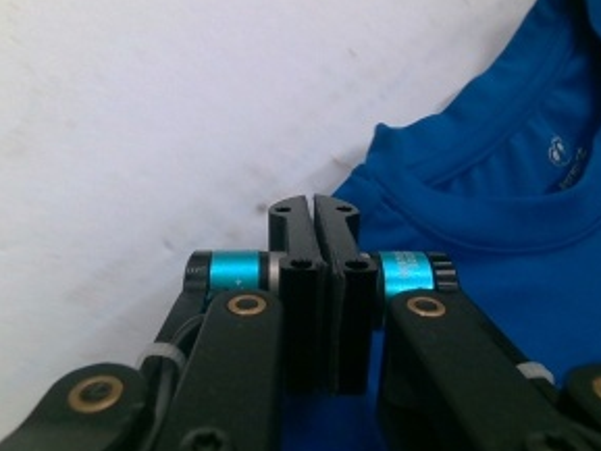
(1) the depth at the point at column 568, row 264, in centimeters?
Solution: 14.0 centimeters
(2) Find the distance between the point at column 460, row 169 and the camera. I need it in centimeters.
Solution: 15.7 centimeters
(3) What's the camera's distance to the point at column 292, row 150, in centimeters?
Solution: 14.9 centimeters
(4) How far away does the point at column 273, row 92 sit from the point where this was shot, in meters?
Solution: 0.161 meters
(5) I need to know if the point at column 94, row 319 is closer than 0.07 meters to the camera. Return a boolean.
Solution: False
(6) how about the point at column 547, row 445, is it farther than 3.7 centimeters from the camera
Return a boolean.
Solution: True
